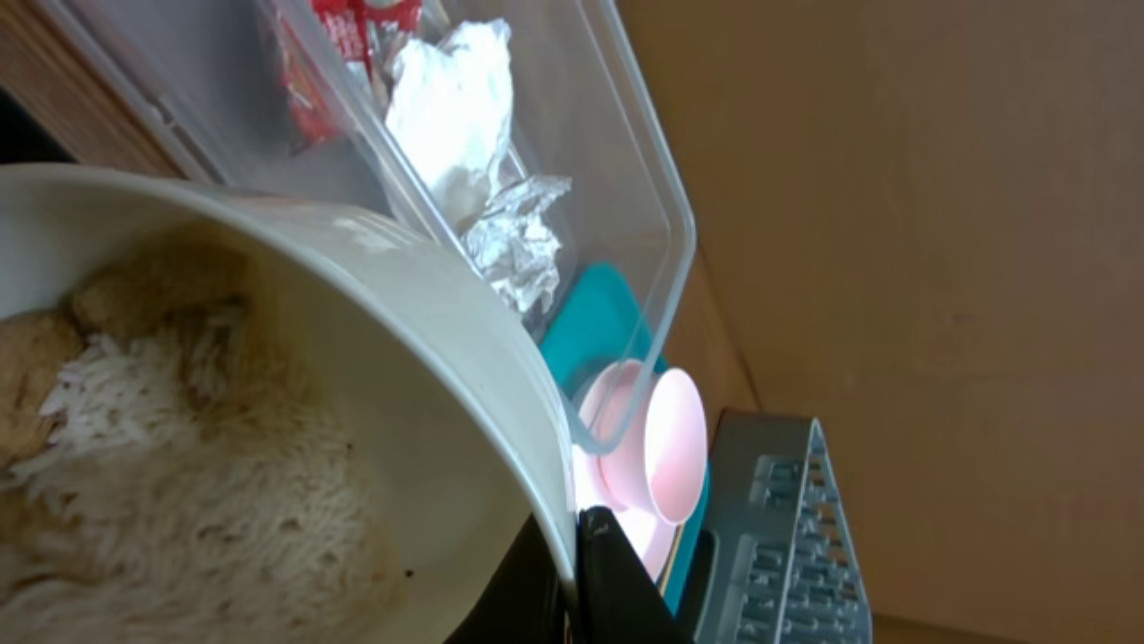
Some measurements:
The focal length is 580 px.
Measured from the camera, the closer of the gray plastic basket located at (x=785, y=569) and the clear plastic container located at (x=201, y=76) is the clear plastic container.
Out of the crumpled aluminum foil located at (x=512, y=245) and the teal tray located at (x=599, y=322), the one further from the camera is the teal tray.
